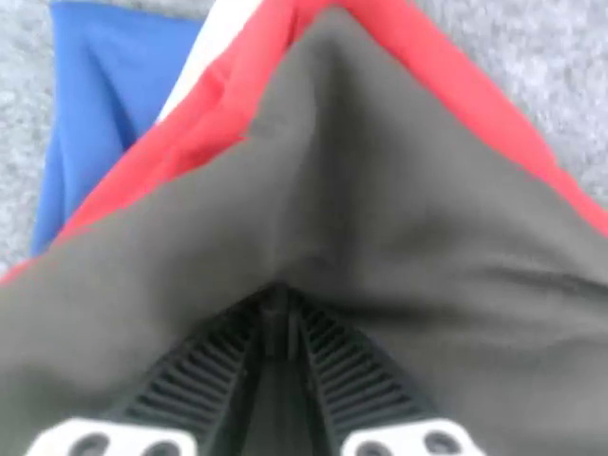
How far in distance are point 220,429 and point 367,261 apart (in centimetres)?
6.9

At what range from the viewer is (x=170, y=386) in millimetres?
88

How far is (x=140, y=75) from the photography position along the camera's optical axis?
0.147 metres

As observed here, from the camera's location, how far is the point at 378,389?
91 millimetres

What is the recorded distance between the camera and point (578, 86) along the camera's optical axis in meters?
0.170

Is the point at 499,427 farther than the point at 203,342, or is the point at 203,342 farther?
the point at 499,427

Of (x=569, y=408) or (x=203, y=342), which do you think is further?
(x=569, y=408)

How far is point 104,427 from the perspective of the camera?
0.240 feet

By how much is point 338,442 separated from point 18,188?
13.9 cm

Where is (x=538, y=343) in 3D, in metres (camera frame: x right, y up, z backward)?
(0.073, -0.037, -0.139)

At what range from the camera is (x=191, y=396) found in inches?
3.44

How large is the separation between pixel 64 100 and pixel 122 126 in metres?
0.019

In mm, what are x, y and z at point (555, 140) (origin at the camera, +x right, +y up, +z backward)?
(95, 35, -169)

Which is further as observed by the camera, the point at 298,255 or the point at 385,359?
the point at 298,255

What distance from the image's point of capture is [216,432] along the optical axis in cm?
8.0

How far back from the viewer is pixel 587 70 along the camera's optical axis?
17.0 centimetres

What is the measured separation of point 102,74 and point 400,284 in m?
0.120

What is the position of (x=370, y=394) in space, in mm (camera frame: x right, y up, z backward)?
(12, -35, -89)

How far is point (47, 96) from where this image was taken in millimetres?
150

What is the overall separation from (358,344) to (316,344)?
10 millimetres
